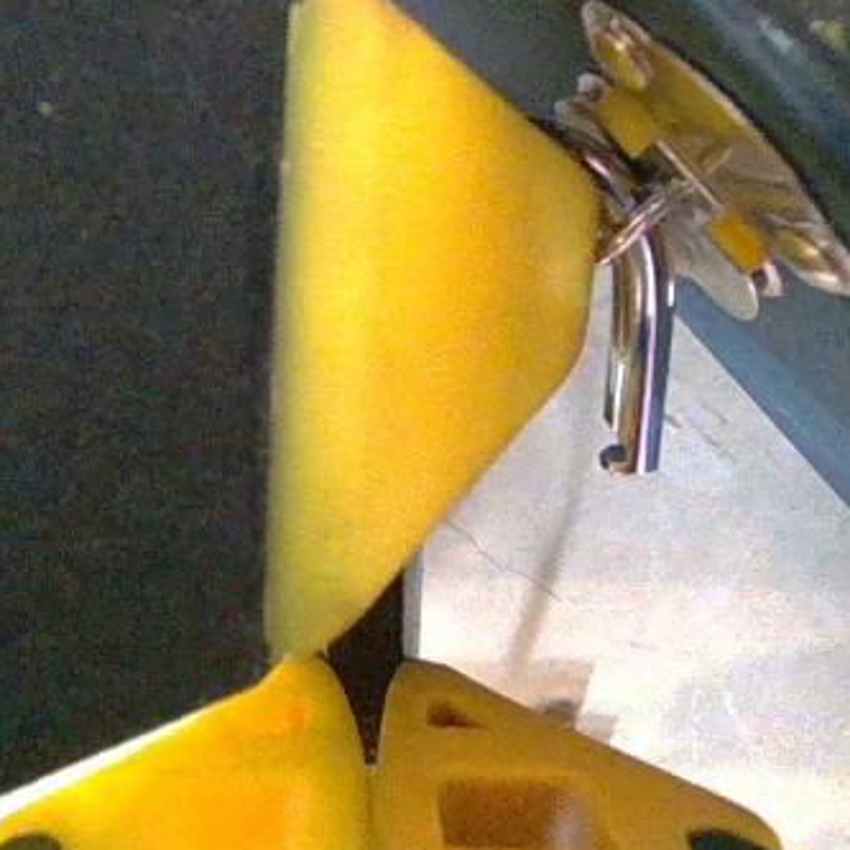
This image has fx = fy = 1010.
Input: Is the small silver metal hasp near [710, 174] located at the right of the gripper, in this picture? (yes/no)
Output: yes
